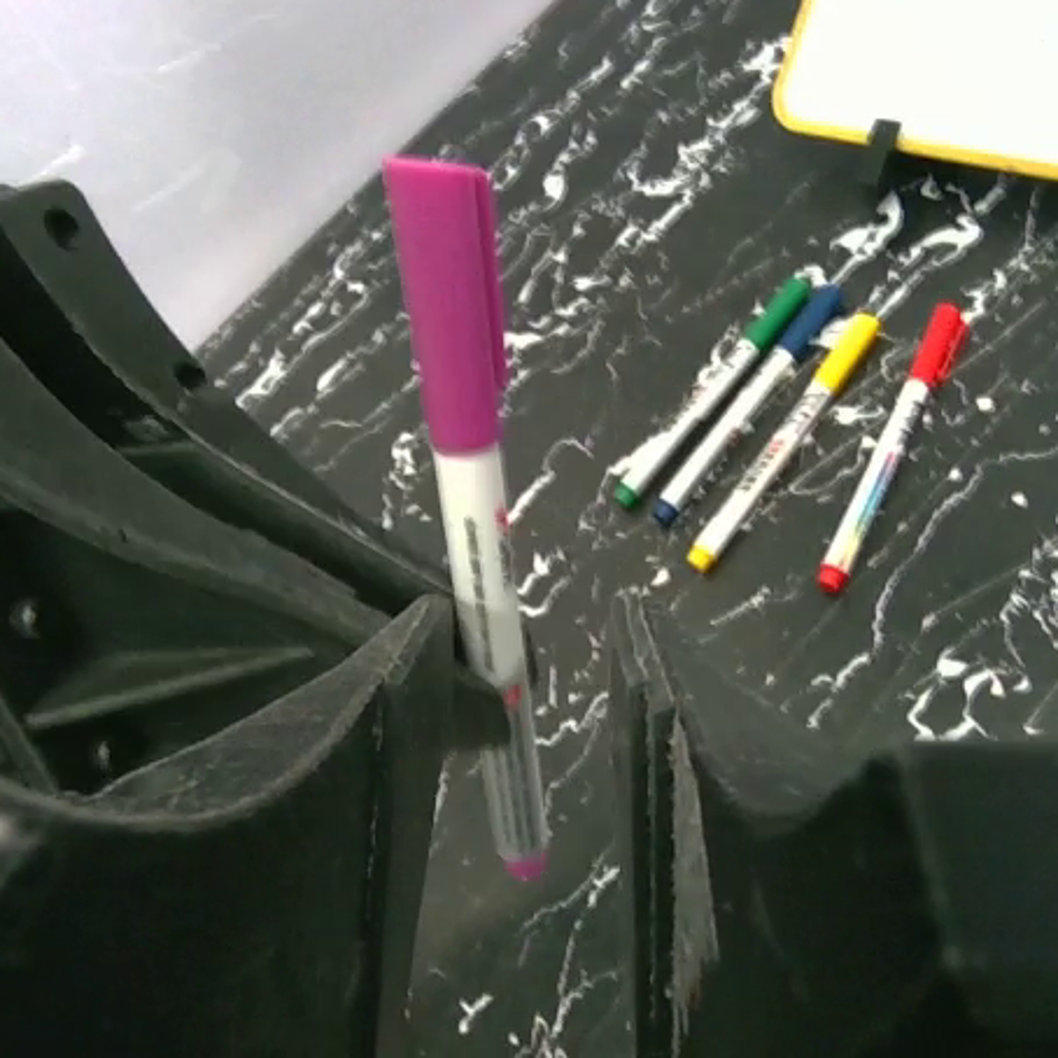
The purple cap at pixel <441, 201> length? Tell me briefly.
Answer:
Looks like 4.0 centimeters.
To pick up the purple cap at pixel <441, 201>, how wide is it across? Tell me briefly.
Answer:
It measures about 1.3 centimeters.
